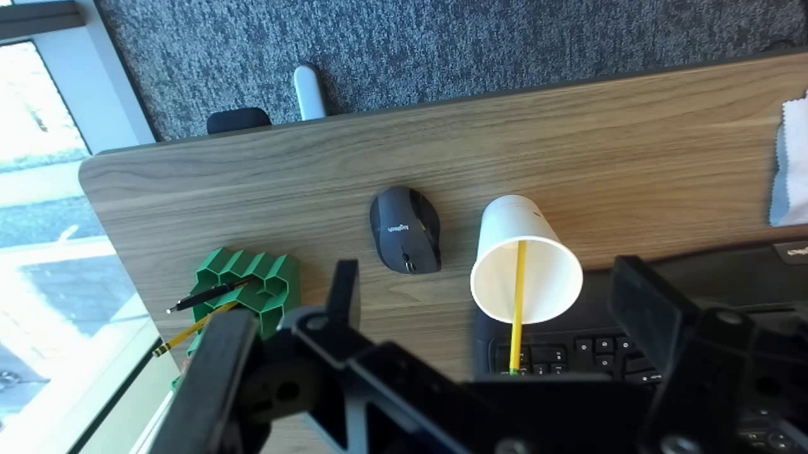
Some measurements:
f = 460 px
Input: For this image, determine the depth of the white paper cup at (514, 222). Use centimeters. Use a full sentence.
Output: Along the camera's viewing axis, the white paper cup at (514, 222) is 40.1 centimeters out.
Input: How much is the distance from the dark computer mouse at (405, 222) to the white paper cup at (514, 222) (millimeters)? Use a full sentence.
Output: The straight-line distance between the dark computer mouse at (405, 222) and the white paper cup at (514, 222) is 108 millimeters.
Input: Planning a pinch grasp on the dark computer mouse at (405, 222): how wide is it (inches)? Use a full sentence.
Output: Side to side, the width of the dark computer mouse at (405, 222) is about 2.7 inches.
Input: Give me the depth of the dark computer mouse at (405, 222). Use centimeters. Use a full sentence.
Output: The dark computer mouse at (405, 222) appears at a camera distance of 45.3 centimeters.
